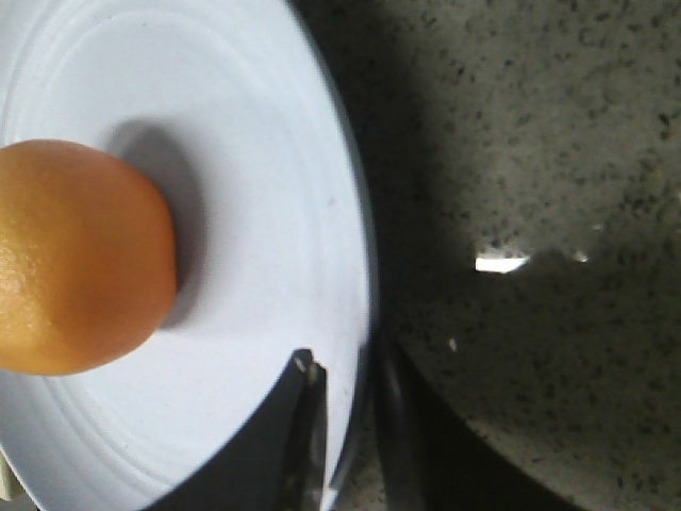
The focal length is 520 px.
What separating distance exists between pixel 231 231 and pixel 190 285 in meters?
0.027

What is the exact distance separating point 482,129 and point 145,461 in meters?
0.172

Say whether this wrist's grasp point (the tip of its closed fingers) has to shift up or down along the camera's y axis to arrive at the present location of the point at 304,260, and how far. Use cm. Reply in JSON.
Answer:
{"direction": "up", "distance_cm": 2.7}

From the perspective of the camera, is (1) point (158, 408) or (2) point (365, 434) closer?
(2) point (365, 434)

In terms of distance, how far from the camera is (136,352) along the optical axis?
196 millimetres

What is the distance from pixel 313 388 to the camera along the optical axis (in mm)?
94

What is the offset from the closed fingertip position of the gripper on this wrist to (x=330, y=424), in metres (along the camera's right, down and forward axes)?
(-0.005, 0.017, 0.026)

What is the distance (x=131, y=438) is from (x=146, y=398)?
0.021 metres

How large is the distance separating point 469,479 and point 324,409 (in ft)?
0.146

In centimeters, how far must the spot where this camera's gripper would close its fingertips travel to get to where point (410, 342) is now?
3.1

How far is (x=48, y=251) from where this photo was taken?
0.130 m

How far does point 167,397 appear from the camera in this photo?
7.49 inches

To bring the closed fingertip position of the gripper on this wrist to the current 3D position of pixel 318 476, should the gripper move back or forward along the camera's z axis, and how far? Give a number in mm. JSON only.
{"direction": "back", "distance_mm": 18}

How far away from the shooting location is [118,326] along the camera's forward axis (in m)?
0.143

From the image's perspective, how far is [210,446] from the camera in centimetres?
18.1

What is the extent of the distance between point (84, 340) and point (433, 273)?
3.63 inches

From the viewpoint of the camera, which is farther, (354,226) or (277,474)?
(354,226)

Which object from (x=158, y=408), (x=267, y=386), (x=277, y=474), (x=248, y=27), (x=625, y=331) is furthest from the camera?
(x=158, y=408)

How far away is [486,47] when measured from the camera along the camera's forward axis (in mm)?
122

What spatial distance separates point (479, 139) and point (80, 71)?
0.471ft

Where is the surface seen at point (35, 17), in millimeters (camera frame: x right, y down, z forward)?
(-106, -80, 186)

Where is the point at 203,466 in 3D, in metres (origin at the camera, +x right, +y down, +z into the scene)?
(-0.018, 0.030, 0.072)

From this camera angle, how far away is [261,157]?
0.487ft

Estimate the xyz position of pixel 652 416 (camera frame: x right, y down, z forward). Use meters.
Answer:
(0.067, 0.037, 0.113)

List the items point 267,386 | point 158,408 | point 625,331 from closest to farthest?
point 625,331 < point 267,386 < point 158,408

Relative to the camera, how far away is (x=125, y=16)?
0.169m

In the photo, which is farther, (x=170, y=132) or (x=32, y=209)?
(x=170, y=132)
